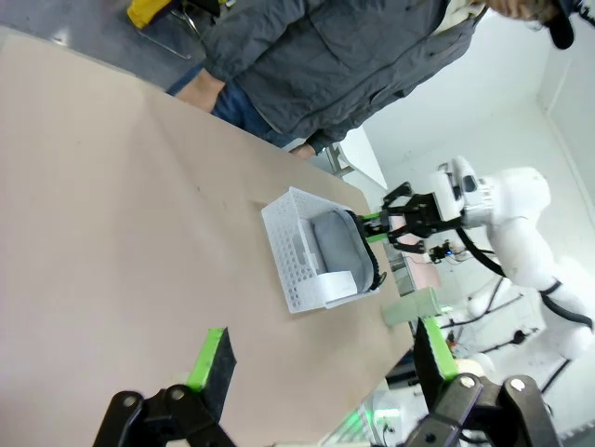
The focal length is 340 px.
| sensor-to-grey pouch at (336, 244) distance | 28.3 inches |
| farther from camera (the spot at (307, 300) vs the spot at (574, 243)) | The spot at (574, 243) |
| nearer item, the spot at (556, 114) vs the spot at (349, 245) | The spot at (349, 245) |
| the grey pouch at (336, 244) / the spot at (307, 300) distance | 8.3 inches |
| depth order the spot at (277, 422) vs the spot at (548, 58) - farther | The spot at (548, 58) |
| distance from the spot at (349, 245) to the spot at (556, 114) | 123.0 inches |
